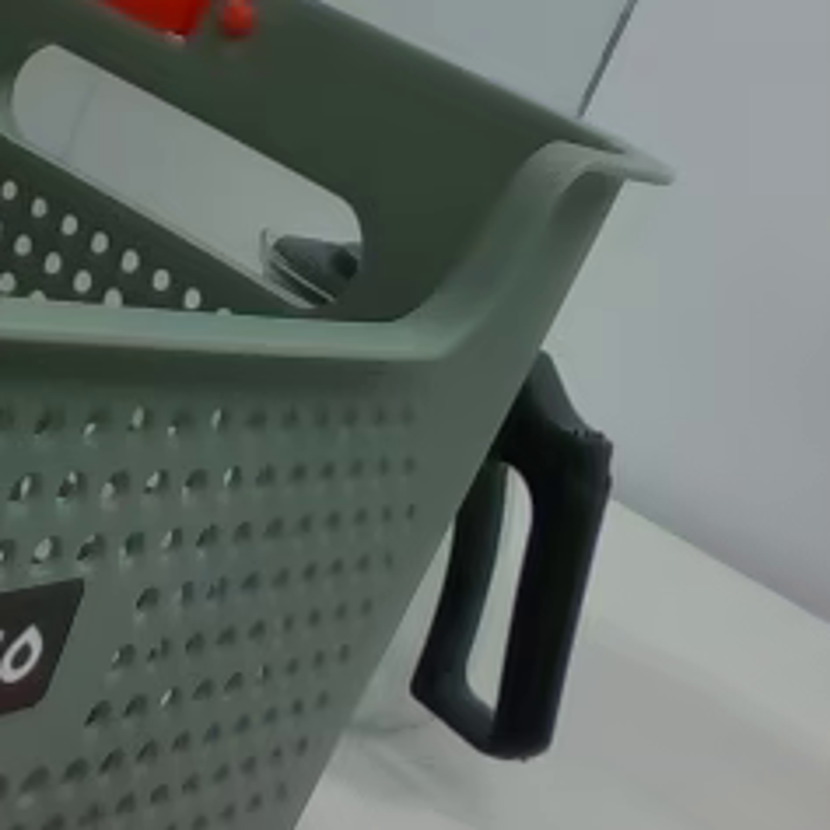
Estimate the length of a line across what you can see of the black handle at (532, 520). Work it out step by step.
Actual span ≈ 9.7 cm
Edge pixels: (472, 743), (566, 399)
Span in pixels = √((566 − 472)² + (743 − 399)²) = 357 px
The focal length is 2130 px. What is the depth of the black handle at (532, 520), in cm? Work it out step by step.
Depth = focal length × actual span / span in pixels = 2130 × 9.7 / 357 = 57.9 cm
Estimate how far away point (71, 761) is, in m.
0.333
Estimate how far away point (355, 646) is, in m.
0.403
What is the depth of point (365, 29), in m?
0.468
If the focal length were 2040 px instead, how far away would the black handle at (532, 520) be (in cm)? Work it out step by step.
Depth = focal length × actual span / span in pixels = 2040 × 9.7 / 357 = 55.4 cm
